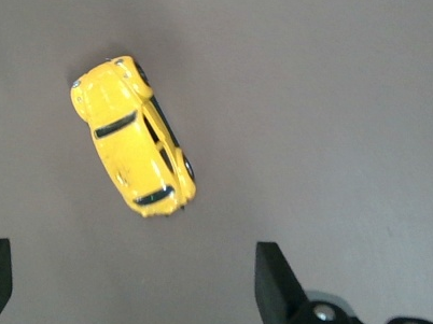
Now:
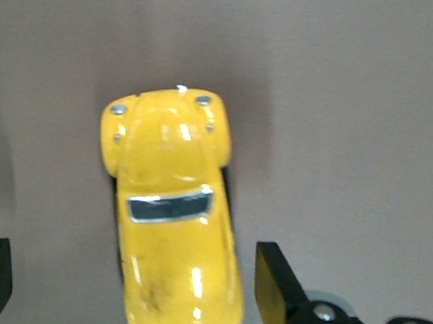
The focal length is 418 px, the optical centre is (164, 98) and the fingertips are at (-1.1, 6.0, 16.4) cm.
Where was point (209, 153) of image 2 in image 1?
[130, 90]
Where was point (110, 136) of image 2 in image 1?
[76, 99]
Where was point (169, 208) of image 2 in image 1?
[115, 126]
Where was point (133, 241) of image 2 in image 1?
[103, 151]
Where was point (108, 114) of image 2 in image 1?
[72, 88]
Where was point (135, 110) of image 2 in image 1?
[84, 81]
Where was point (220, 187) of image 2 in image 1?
[144, 107]
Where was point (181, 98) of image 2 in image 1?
[107, 65]
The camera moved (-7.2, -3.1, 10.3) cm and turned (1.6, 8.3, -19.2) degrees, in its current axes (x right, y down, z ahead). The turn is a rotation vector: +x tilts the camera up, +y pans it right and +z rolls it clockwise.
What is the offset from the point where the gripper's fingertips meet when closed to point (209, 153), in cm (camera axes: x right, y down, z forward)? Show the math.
Same point in image 1: (130, 90)
Lens distortion: small
Without the rotation = (130, 90) rotated by (-1.6, -8.3, 19.2) degrees = (72, 80)
Shift in x = 72 − 209 = -137 px
Pixels from centre = 72 − 164 = -92 px
Depth = (focal length × move right − pixels from centre × move ahead) / shift = (418 × (-7.2) − (-92) × 10.3) / (-137) = (-3009.6 − (-947.6)) / (-137) = -2062 / (-137) = 15.1 cm
Right of the camera = (x − centre x) × depth / focal length = (209 − 164) × 15.1 / 418 = 1.6 cm
Down from the camera = (y − centre y) × depth / focal length = (153 − 98) × 15.1 / 418 = 2.0 cm
Offset = (right, down, depth) − fingertips = (1.6, 2.0, 15.1) − (-1.1, 6.0, 16.4) = (2.7, -4.0, -1.3) cm
Between the fingers? no
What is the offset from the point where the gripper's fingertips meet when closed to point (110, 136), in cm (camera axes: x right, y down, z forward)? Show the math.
Same point in image 1: (76, 99)
Lens distortion: small
Without the rotation = (76, 99) rotated by (-1.6, -8.3, 19.2) degrees = (14, 70)
Shift in x = 14 − 110 = -96 px
Pixels from centre = 14 − 164 = -150 px
Depth = (focal length × move right − pixels from centre × move ahead) / shift = (418 × (-7.2) − (-150) × 10.3) / (-96) = (-3009.6 − (-1545)) / (-96) = -1464.6 / (-96) = 15.3 cm
Right of the camera = (x − centre x) × depth / focal length = (110 − 164) × 15.3 / 418 = -2.0 cm
Down from the camera = (y − centre y) × depth / focal length = (136 − 98) × 15.3 / 418 = 1.4 cm
Offset = (right, down, depth) − fingertips = (-2.0, 1.4, 15.3) − (-1.1, 6.0, 16.4) = (-0.9, -4.6, -1.1) cm
Between the fingers? no
